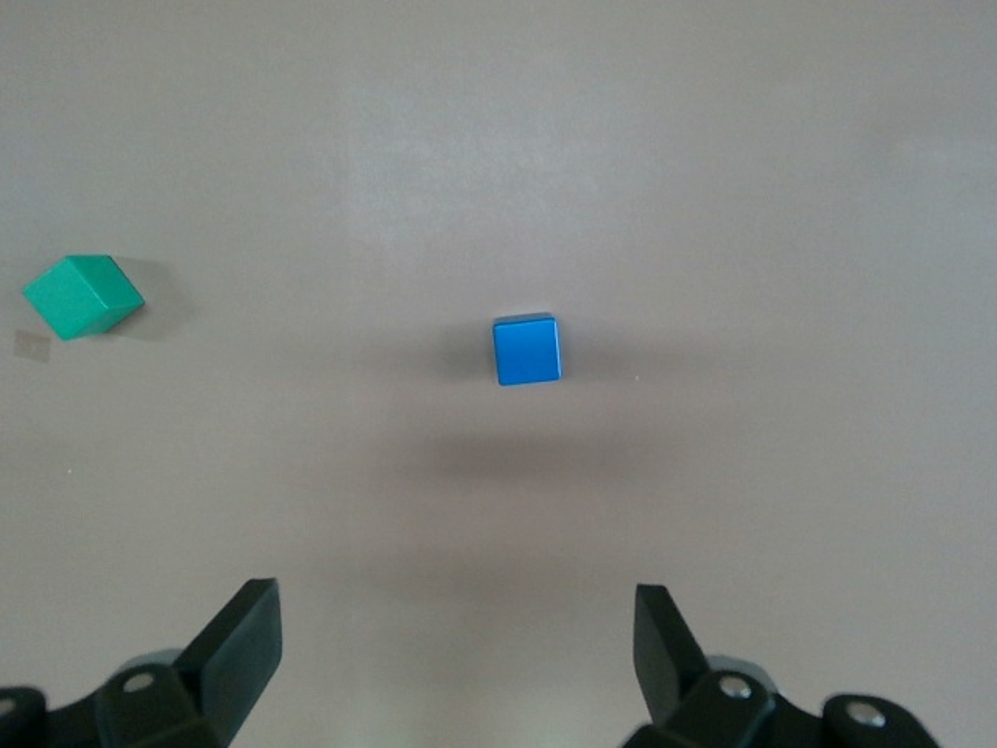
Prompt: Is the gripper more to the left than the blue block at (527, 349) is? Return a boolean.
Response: true

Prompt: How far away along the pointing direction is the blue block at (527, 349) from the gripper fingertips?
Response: 31.8 centimeters

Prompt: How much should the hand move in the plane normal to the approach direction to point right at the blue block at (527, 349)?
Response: 3.3 centimeters right, 4.4 centimeters up

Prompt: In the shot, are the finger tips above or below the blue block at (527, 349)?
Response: below

